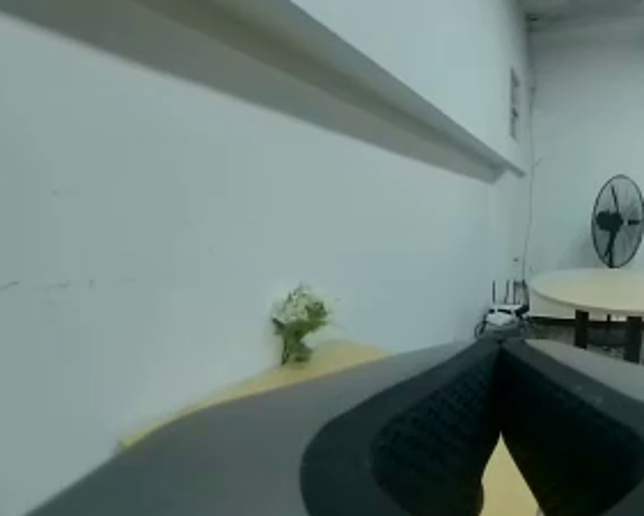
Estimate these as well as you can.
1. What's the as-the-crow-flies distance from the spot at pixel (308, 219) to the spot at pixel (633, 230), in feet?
9.2
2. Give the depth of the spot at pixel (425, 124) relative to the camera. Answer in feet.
4.5
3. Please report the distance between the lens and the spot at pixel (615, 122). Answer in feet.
7.2
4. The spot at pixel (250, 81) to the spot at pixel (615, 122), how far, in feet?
10.6
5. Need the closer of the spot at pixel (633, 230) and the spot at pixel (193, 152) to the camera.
spot at pixel (193, 152)
